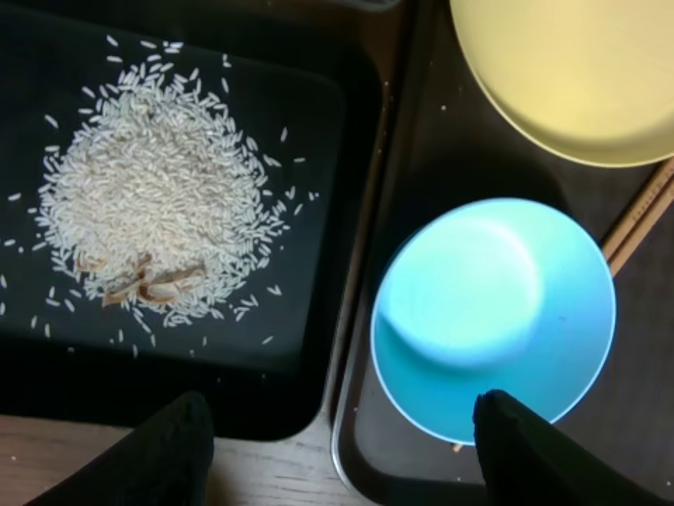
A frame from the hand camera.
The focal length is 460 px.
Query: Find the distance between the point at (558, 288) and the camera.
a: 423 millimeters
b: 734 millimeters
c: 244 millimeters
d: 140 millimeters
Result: c
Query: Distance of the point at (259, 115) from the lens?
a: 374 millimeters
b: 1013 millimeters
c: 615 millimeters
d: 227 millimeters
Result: d
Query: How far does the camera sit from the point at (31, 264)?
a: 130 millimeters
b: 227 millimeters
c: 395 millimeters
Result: b
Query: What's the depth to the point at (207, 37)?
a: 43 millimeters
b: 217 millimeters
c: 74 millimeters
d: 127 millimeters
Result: b
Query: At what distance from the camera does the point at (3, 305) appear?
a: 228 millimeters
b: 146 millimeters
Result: a
